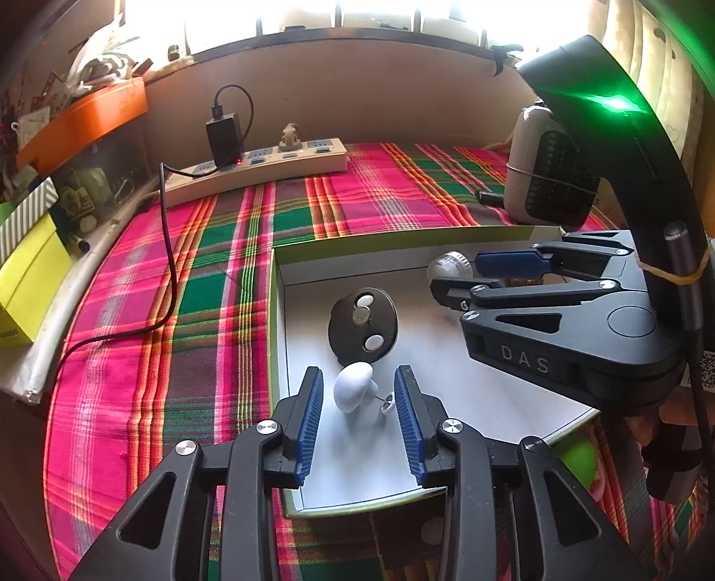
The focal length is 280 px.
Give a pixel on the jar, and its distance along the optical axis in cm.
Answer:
(449,266), 16.3 cm

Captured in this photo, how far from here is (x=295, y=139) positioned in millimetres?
313

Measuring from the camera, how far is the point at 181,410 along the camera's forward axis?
12.7 cm

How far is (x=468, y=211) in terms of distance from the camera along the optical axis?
257 millimetres

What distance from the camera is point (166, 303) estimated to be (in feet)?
0.579

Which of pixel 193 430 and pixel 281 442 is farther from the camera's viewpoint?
pixel 193 430

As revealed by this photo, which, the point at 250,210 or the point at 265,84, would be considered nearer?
the point at 250,210

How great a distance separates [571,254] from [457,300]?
7.3 cm

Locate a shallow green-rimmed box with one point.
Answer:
[274, 313]

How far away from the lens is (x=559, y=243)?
126 millimetres

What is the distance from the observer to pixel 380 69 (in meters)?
0.345

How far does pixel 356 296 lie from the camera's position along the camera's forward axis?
156mm

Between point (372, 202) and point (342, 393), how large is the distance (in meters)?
0.204

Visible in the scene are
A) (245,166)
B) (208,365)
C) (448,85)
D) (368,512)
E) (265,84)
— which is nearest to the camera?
(368,512)

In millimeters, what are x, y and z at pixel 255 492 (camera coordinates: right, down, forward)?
(-24, 45, 51)

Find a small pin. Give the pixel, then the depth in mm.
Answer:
[387,399], 132 mm

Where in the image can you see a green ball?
(579, 461)

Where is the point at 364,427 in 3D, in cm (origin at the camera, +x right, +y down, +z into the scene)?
(0.4, 6.1, 12.6)

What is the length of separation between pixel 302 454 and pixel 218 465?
0.085ft

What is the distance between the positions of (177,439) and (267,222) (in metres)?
0.198

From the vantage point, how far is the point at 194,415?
0.414 ft
